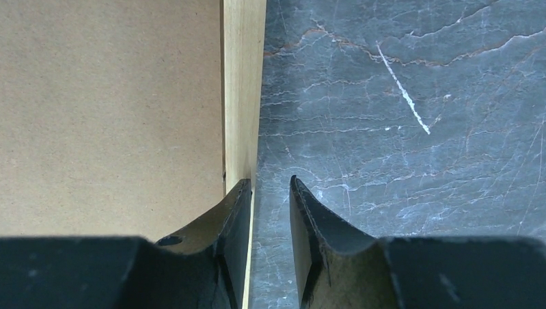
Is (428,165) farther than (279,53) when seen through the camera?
Yes

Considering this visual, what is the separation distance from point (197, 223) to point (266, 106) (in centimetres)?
7.6

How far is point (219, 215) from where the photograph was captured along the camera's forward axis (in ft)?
0.312

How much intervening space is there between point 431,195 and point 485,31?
11.0cm

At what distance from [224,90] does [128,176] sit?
69mm

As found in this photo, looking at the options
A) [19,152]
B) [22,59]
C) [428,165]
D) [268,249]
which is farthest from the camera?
[268,249]

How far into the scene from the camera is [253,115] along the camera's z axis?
14.0 centimetres

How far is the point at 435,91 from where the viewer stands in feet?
0.509

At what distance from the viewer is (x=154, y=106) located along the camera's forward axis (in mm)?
133

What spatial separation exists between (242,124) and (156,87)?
41 millimetres

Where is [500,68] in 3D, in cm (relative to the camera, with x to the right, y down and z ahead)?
(11.9, -4.5, 15.3)

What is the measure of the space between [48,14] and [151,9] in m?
0.036

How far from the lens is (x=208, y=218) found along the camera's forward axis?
0.304 feet

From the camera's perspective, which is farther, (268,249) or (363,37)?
(268,249)

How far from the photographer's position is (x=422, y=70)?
0.482 feet

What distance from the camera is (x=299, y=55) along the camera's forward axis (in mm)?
134

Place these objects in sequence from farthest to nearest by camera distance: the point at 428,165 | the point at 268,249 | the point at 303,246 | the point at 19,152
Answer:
the point at 268,249
the point at 428,165
the point at 19,152
the point at 303,246

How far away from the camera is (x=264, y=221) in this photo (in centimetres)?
19.6

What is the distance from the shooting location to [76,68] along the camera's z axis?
4.68 inches

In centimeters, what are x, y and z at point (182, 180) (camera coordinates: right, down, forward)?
(-4.9, 1.4, 15.9)

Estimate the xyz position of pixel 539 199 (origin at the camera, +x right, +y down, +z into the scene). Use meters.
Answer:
(0.206, 0.035, 0.226)

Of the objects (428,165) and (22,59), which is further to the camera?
(428,165)

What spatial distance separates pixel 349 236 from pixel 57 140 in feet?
0.447
